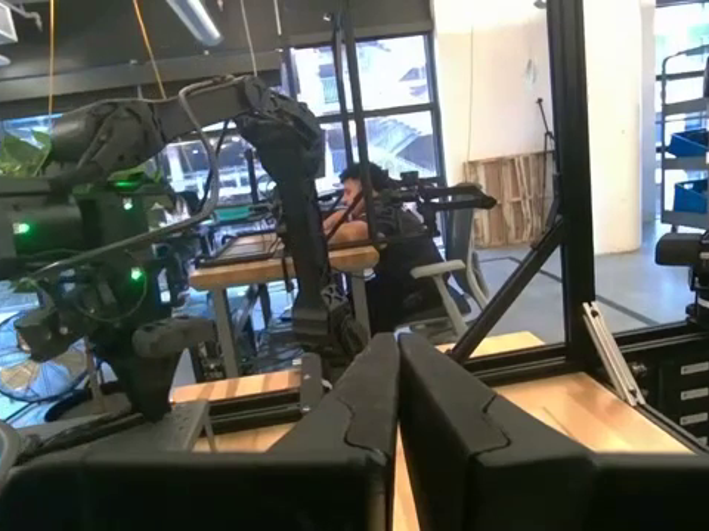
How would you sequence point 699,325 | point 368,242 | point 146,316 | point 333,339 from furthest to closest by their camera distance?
point 368,242 → point 699,325 → point 333,339 → point 146,316

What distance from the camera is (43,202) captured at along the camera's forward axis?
36.4cm

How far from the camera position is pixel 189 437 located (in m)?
0.415

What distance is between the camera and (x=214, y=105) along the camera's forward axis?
0.510 m

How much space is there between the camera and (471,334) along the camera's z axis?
2.249 ft

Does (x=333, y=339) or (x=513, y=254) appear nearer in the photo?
(x=333, y=339)

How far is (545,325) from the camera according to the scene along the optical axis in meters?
2.980

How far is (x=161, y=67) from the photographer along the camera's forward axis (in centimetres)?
386.1

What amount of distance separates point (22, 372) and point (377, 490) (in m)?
3.403

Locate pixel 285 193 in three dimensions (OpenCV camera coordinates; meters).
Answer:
(-0.089, -0.093, 0.624)

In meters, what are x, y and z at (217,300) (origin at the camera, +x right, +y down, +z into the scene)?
(-0.562, 0.143, 1.974)

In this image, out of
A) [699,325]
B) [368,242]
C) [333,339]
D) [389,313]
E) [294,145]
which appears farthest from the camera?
[389,313]

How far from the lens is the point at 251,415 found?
68.8 cm

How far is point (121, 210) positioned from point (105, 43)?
4.264 m

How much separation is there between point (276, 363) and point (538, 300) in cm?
199.9

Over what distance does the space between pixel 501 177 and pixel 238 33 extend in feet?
8.774

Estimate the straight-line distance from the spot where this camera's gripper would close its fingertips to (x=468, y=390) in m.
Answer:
0.035

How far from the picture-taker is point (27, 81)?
397.2 cm

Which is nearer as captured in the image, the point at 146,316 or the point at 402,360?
the point at 402,360

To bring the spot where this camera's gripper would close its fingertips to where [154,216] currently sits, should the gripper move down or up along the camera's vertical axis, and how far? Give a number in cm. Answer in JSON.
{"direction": "up", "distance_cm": 6.5}

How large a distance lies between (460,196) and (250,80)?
1565 millimetres

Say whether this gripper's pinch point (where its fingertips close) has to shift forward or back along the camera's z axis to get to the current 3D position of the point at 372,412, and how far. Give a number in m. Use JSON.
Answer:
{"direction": "back", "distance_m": 0.042}

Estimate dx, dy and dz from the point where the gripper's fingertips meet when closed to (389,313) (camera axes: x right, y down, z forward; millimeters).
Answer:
(151, 203, 2120)

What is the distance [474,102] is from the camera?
14.675 ft

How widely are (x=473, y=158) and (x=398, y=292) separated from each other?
9.206 ft

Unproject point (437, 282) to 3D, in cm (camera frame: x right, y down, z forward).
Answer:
(37.8, 7.7, 216.7)

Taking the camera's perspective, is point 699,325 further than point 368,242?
No
